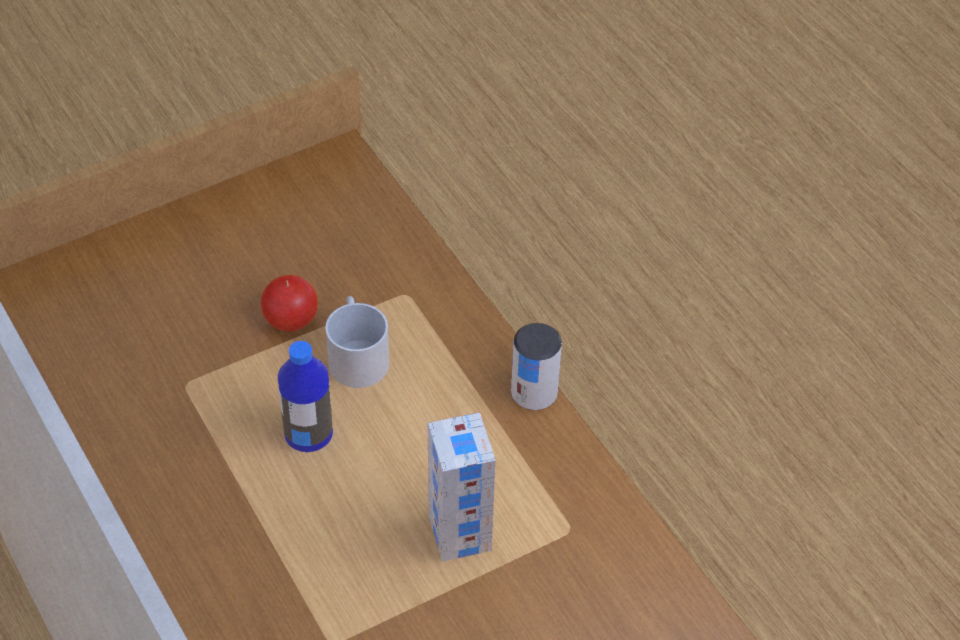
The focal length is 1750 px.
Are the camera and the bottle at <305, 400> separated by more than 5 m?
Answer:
No.
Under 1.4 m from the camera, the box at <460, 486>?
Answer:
No.
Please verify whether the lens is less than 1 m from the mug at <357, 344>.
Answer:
No.
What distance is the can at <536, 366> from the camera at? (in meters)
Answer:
It's 2.39 m away.
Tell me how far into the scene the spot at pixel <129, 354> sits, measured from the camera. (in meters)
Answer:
It's about 2.52 m away.
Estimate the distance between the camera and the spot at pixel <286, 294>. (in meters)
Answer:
About 2.50 m.
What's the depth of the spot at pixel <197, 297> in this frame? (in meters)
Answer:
2.59 m from the camera.
